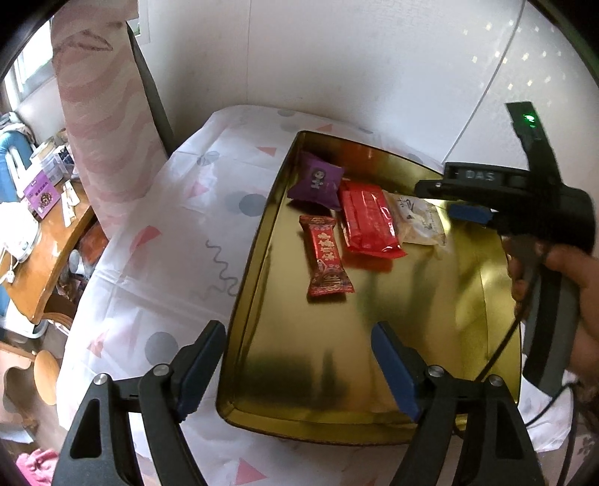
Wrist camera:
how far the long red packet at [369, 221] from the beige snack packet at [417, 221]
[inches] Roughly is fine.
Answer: The distance is about 2 inches.
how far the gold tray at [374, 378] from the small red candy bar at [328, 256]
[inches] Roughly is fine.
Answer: The distance is about 4 inches.
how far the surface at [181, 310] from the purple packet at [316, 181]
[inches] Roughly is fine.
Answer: The distance is about 7 inches.
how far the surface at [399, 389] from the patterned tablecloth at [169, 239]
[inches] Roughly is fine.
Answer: The distance is about 9 inches.
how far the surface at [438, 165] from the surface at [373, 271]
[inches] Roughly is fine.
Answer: The distance is about 11 inches.
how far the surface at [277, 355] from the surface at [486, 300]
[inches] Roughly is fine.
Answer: The distance is about 10 inches.
